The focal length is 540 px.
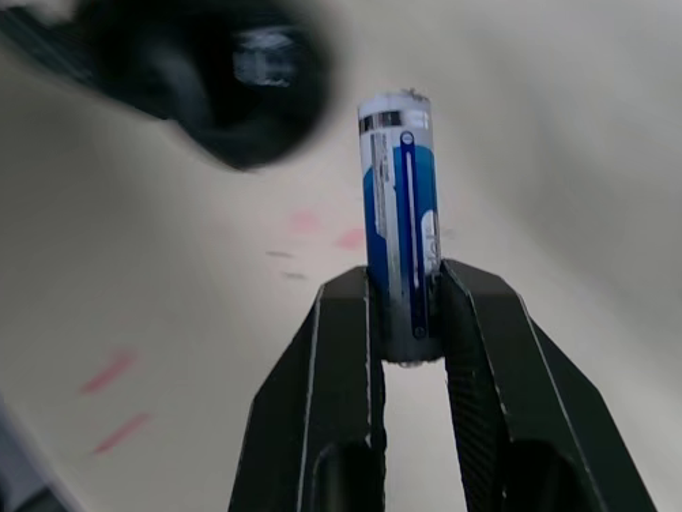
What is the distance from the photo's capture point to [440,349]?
0.090m

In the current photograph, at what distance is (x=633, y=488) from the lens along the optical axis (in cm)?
5.7

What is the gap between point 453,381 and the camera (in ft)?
0.282

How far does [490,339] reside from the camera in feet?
0.230

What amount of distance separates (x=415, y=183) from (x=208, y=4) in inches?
4.95

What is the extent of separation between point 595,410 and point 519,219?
133 millimetres

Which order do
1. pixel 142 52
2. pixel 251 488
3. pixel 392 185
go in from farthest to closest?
pixel 142 52
pixel 392 185
pixel 251 488

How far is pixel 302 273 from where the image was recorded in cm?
19.2

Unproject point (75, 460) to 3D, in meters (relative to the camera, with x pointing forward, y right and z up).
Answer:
(0.192, -0.094, -0.073)

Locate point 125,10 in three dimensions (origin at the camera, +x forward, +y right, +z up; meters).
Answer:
(0.177, -0.072, 0.082)

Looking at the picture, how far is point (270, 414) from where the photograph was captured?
0.065 m

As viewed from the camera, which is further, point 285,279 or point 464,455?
point 285,279

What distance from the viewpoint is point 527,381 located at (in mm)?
64

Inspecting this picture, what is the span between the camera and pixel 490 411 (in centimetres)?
6.4

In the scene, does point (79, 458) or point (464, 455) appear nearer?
point (464, 455)

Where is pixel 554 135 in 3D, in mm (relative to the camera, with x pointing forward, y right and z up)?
(191, 77, 44)

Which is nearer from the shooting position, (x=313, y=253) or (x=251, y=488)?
(x=251, y=488)

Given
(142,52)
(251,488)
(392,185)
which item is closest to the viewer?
(251,488)

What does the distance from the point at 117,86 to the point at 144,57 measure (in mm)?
14

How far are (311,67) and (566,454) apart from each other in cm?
15.5

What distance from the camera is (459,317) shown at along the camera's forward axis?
0.083 metres

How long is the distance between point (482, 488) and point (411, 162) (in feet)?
0.166
